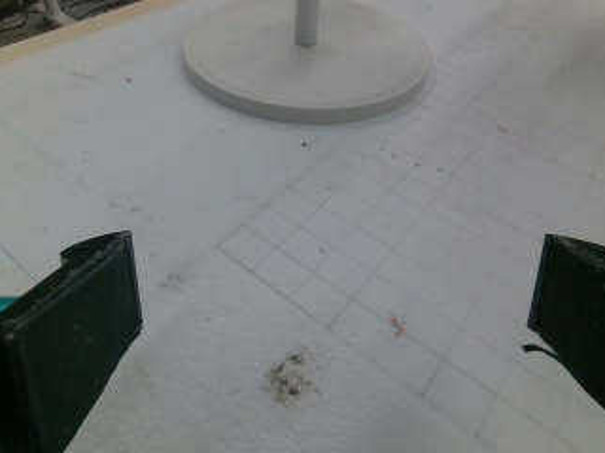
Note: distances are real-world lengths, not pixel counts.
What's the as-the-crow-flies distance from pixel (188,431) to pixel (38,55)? approx. 33.5 centimeters
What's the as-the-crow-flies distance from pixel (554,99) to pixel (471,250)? approx. 19.8 centimeters
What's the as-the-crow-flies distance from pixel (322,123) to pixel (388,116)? approx. 5.2 centimeters
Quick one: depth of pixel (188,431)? approx. 15.3 centimeters
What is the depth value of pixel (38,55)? approx. 33.4 centimeters
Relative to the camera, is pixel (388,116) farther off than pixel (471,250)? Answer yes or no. yes
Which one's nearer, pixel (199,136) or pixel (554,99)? pixel (199,136)
